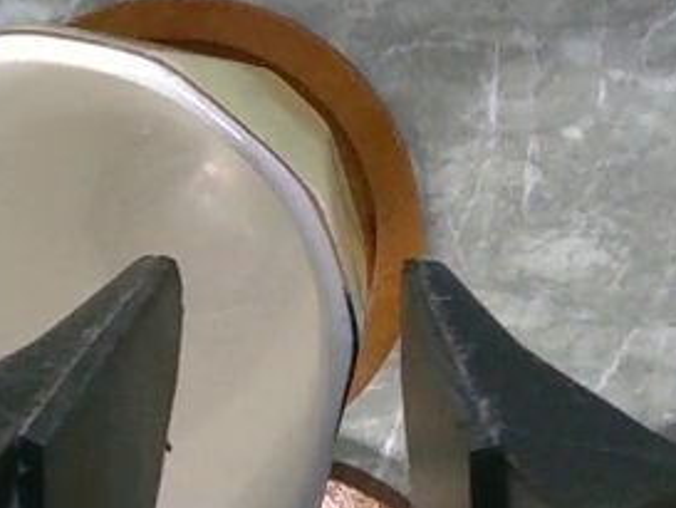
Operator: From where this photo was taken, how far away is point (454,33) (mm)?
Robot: around 245 mm
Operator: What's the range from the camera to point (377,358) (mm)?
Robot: around 251 mm
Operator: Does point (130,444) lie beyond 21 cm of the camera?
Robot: no
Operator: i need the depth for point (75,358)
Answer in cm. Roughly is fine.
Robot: around 11 cm
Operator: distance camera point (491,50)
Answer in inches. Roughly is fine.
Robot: around 10 in
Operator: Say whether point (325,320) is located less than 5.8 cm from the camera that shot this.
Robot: no
